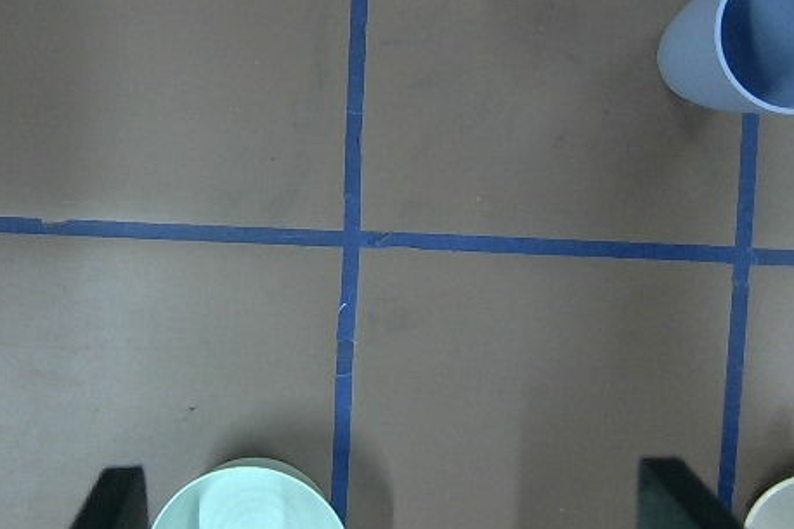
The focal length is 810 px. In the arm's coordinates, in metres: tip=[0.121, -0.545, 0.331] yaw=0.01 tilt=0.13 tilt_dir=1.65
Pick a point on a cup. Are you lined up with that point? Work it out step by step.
Cup: at (780, 40)
Where the gripper would land: (358, 297)
Offset right in the image ≈ 0.239 m
Offset up in the image ≈ 0.143 m
Image right, in the arm's axes = (cos(yaw), sin(yaw)) = (cos(0.01), sin(0.01)) = (1.000, 0.010)
Image up, in the arm's axes = (-sin(yaw), cos(yaw)) = (-0.010, 1.000)
Move = offset right × image right + offset up × image up = 0.239 × (1.000, 0.010) + 0.143 × (-0.010, 1.000) = (0.238, 0.145) m
Target = tip + move = (0.121, -0.545) + (0.238, 0.145) = (0.359, -0.400) m
Length of the move = √(0.238² + 0.145²) = 0.279 m
Lined up (within 0.02 m)? 0.279 ≥ 0.02, so no
